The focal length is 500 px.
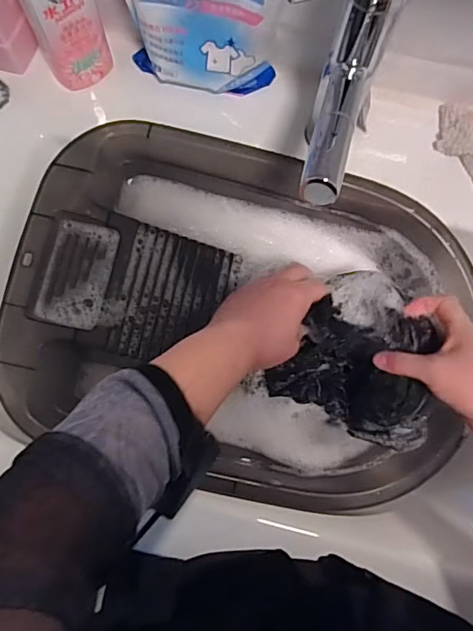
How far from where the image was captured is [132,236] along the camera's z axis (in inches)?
19.42

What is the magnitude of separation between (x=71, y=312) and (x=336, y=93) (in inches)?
12.12

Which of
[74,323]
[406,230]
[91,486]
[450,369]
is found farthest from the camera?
[406,230]

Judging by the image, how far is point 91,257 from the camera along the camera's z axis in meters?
0.49

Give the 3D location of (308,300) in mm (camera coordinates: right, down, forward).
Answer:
(65, -14, 452)

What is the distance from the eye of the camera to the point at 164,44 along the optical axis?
1.581 feet

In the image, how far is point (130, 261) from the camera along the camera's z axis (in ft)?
1.61

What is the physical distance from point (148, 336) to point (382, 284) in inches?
9.37

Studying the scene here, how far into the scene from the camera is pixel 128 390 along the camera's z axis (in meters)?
0.32

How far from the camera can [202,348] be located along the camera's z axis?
376mm

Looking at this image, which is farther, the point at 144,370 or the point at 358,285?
the point at 358,285

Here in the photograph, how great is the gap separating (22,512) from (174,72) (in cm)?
43.9

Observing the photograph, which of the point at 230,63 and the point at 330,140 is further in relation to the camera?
the point at 230,63

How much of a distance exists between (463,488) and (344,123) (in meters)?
0.39

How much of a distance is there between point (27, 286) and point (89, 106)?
291 millimetres

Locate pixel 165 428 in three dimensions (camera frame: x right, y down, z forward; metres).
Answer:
(-0.046, 0.072, 0.318)

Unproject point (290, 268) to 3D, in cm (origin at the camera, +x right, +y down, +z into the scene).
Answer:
(5.1, -4.6, 48.3)

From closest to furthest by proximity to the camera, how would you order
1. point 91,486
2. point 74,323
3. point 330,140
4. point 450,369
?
point 91,486, point 330,140, point 450,369, point 74,323

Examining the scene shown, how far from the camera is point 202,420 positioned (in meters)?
0.36

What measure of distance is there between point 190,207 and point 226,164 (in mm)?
65

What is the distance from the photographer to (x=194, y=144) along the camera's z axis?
19.63 inches

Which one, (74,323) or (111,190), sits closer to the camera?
(74,323)

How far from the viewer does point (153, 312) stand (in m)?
0.50
